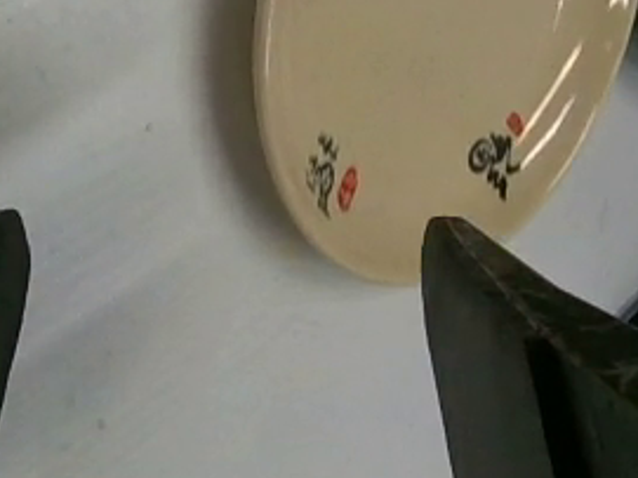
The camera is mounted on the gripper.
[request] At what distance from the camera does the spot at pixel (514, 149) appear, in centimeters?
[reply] 28.5cm.
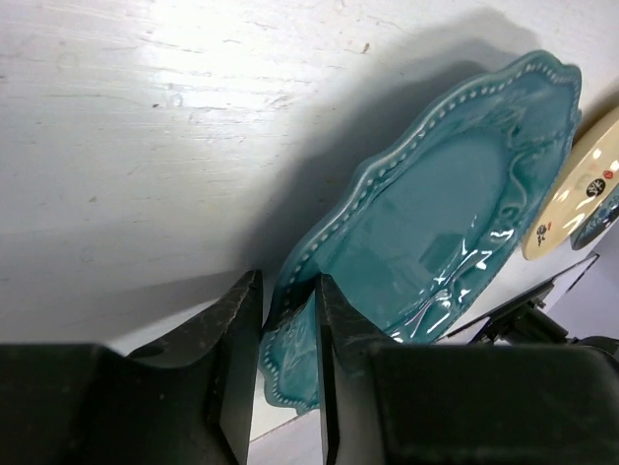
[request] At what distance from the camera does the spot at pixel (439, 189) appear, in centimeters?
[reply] 17.9cm.
